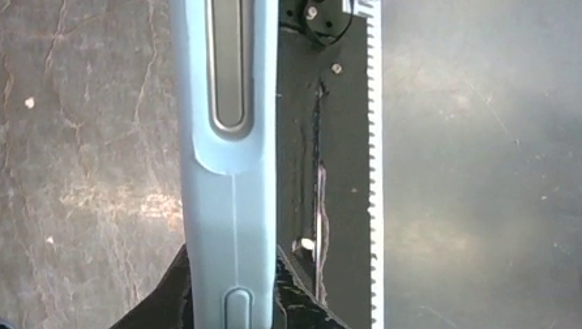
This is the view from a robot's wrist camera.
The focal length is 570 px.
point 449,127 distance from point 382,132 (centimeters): 8.2
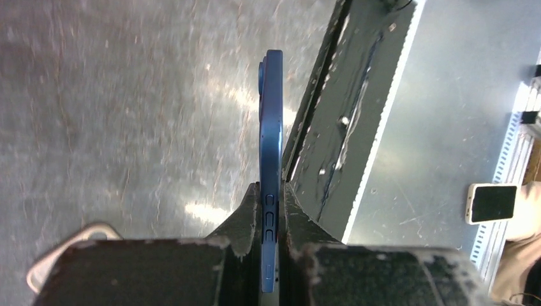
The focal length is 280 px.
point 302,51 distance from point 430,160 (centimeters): 30.5
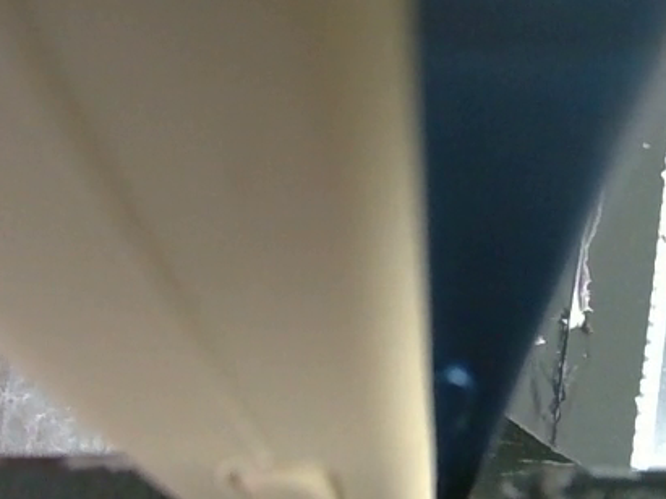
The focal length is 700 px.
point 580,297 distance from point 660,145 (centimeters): 11.1
